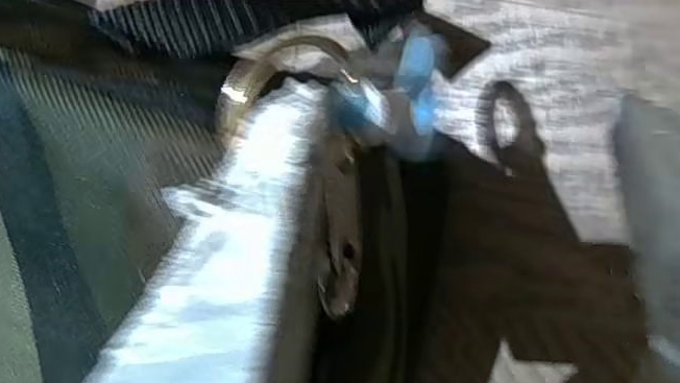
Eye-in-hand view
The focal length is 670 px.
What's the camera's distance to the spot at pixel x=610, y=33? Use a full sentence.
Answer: In this image, the depth of the spot at pixel x=610, y=33 is roughly 0.265 meters.
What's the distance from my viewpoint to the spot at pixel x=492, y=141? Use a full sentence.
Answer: From where the picture was taken, the spot at pixel x=492, y=141 is about 0.284 meters away.
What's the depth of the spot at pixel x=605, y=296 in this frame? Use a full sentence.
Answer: The camera is separated from the spot at pixel x=605, y=296 by 0.271 meters.
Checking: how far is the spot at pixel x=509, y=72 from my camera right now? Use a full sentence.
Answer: The spot at pixel x=509, y=72 has a depth from the camera of 0.280 meters.
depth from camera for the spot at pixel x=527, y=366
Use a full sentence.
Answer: From the look of it, the spot at pixel x=527, y=366 is 0.283 meters from the camera.
